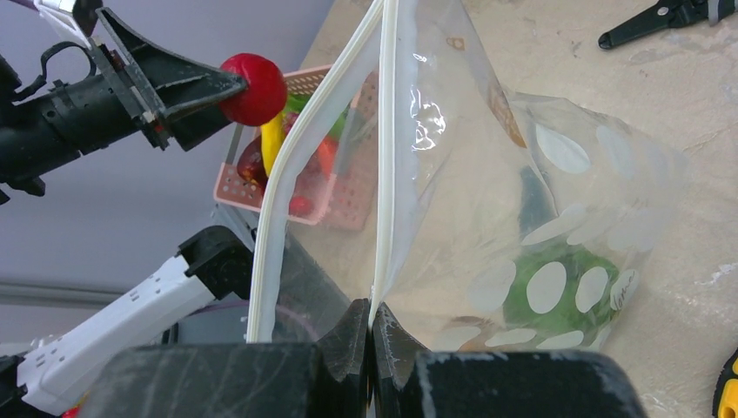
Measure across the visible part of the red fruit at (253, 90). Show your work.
Actual size ≈ 6.9 cm
Edge pixels: (252, 125), (255, 55)
Size in pixels = sqrt((255 - 252)^2 + (125 - 55)^2) = 70 px
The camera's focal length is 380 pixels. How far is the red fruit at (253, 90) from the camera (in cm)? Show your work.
Depth = focal length * actual size / size in pixels = 380 * 6.9 / 70 = 37.5 cm
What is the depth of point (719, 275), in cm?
26.6
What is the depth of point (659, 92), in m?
0.317
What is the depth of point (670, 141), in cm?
30.3
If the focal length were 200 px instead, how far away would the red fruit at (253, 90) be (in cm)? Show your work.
Depth = focal length * actual size / size in pixels = 200 * 6.9 / 70 = 19.7 cm
